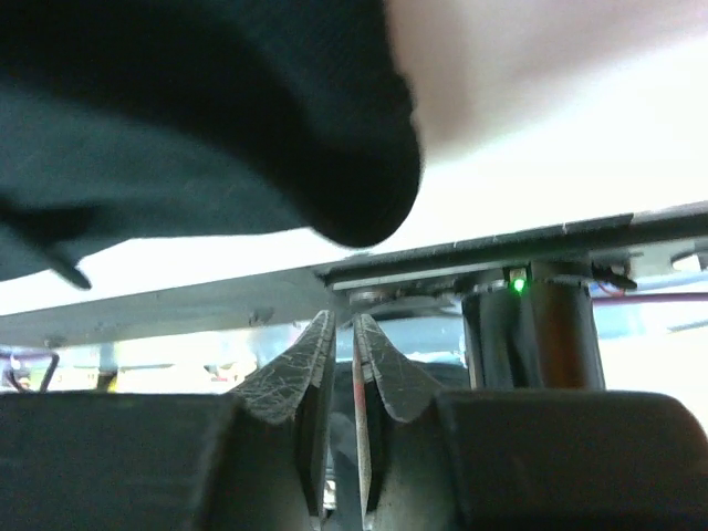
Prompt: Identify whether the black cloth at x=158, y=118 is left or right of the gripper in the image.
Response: left

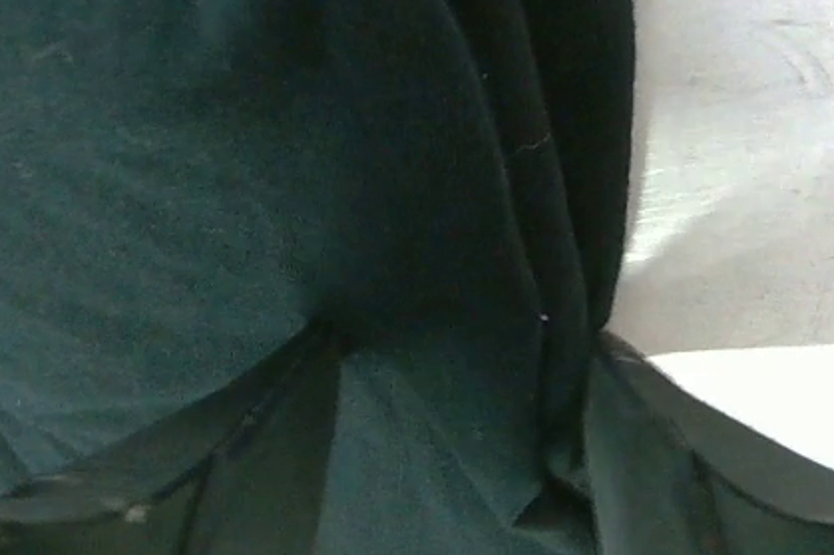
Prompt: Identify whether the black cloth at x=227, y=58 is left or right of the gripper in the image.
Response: left

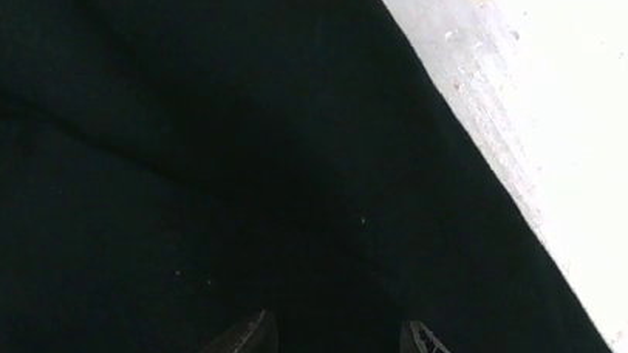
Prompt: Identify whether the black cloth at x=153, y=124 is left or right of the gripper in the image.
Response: left

